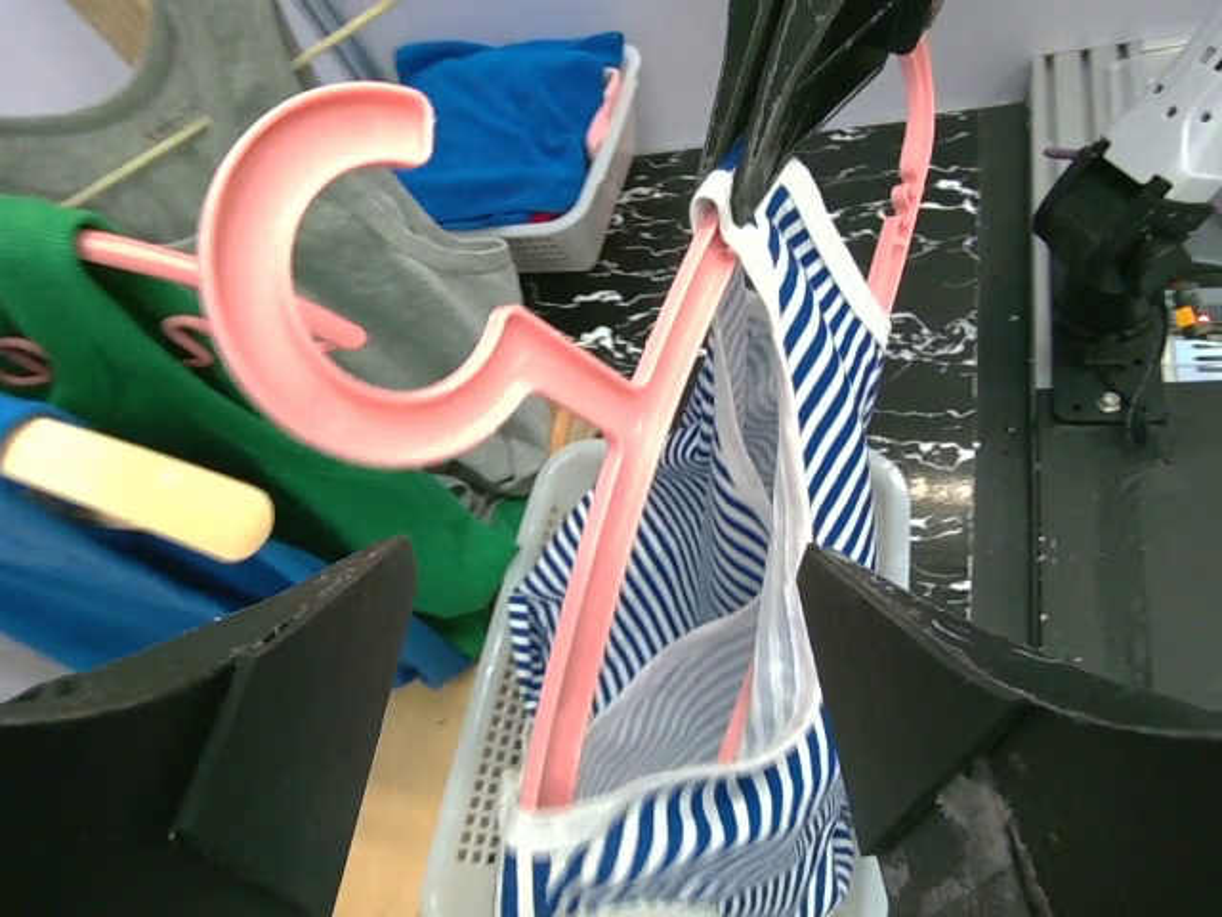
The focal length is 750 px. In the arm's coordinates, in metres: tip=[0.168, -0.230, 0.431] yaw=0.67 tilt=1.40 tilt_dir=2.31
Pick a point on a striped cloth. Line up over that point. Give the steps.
Striped cloth: at (669, 830)
Going straight down, the gripper lands at: (826, 793)
Error right in the picture ≈ -0.010 m
Error up in the picture ≈ -0.043 m
Picture right, in the arm's axes = (cos(yaw), sin(yaw)) = (cos(0.67), sin(0.67)) = (0.784, 0.621)
Picture up, in the arm's axes = (-sin(yaw), cos(yaw)) = (-0.621, 0.784)
Move = error right × picture right + error up × picture up = -0.010 × (0.784, 0.621) + (-0.043) × (-0.621, 0.784) = (0.019, -0.040) m
Goal = tip + move = (0.168, -0.230) + (0.019, -0.040) = (0.187, -0.270) m
Distance to move = √(0.019² + (-0.040)²) = 0.044 m
Lined up to begin with (within 0.02 m)? 0.044 ≥ 0.02, so no
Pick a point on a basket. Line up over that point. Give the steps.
Basket: at (461, 877)
Going straight down, the gripper lands at: (826, 793)
Error right in the picture ≈ -0.221 m
Error up in the picture ≈ -0.052 m
Picture right, in the arm's axes = (cos(yaw), sin(yaw)) = (cos(0.67), sin(0.67)) = (0.784, 0.621)
Picture up, in the arm's axes = (-sin(yaw), cos(yaw)) = (-0.621, 0.784)
Move = error right × picture right + error up × picture up = -0.221 × (0.784, 0.621) + (-0.052) × (-0.621, 0.784) = (-0.141, -0.178) m
Goal = tip + move = (0.168, -0.230) + (-0.141, -0.178) = (0.027, -0.408) m
Distance to move = √((-0.141)² + (-0.178)²) = 0.227 m
Lined up to begin with (within 0.02 m)? 0.227 ≥ 0.02, so no
